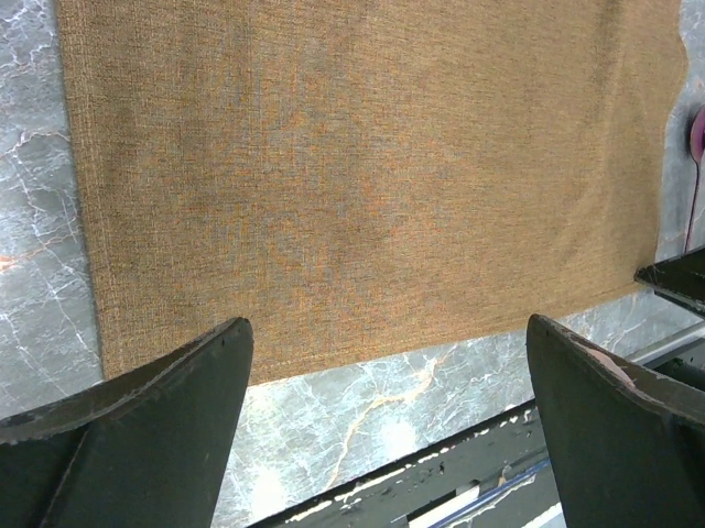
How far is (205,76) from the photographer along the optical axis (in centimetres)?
21.9

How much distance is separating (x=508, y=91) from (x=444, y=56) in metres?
0.06

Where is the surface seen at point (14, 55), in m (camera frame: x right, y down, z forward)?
(-0.124, -0.077, 0.186)

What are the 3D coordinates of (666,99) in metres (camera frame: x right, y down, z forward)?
(0.291, -0.153, 0.414)

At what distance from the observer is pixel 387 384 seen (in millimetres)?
305

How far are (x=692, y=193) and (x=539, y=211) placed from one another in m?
0.25

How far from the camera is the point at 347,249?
0.891 ft

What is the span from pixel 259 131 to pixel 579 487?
0.20 metres

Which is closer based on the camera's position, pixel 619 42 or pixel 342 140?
pixel 342 140

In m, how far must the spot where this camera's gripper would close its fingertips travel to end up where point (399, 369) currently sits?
0.17

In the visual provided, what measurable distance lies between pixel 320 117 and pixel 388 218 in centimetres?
7.0

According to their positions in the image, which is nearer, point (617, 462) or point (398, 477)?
point (617, 462)

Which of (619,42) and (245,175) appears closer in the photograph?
(245,175)

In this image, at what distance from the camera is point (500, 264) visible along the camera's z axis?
339 mm

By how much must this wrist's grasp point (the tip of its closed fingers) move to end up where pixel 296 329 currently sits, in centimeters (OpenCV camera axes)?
(-4.1, 1.7, 11.6)

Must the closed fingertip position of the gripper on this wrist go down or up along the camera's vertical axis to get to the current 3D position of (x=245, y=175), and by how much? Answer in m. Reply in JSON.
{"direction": "up", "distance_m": 0.062}

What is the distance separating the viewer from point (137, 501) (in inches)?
3.33

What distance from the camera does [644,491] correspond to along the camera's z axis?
0.246 ft

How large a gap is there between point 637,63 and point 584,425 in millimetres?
396

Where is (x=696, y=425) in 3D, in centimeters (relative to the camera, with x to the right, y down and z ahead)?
(4.9, 2.3, 6.3)

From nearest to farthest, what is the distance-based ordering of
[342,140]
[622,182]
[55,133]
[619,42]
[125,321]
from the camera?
[55,133]
[125,321]
[342,140]
[619,42]
[622,182]

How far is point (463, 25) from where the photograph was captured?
28.4 cm

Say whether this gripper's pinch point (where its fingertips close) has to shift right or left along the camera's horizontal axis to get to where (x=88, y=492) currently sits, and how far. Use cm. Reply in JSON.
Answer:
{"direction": "left", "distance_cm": 4.9}

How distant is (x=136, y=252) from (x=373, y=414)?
0.17m

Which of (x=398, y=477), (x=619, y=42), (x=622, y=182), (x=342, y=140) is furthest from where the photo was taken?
(x=622, y=182)

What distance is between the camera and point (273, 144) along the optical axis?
24.0cm

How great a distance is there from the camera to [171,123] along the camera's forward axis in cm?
21.6
